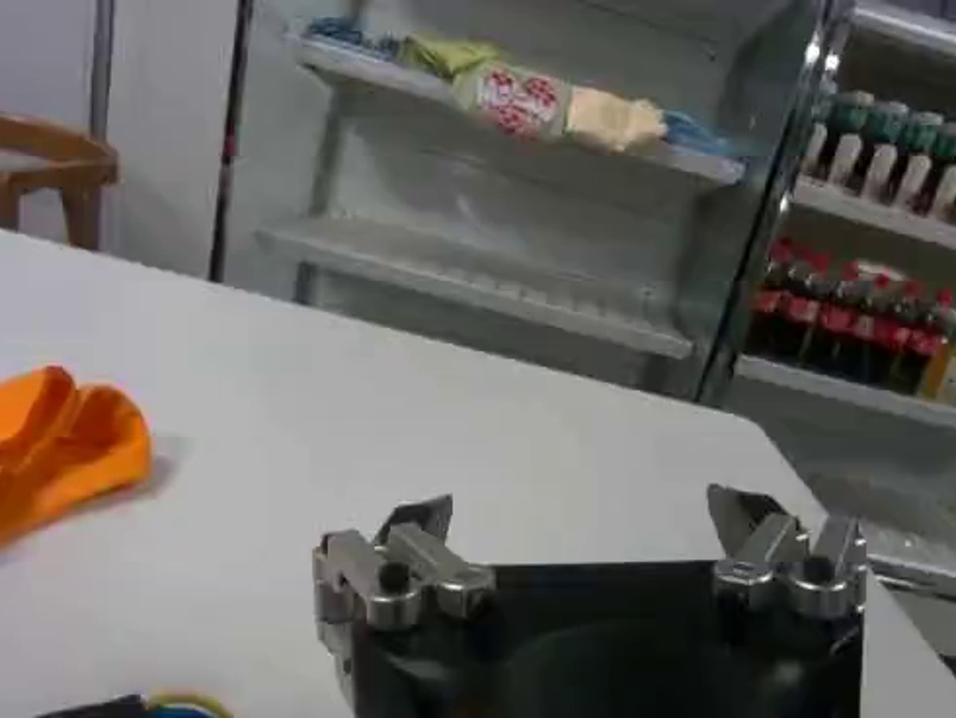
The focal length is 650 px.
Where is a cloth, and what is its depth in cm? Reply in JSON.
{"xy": [615, 123], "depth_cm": 121.8}
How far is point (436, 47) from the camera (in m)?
1.181
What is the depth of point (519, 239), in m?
1.631
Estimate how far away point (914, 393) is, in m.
1.384
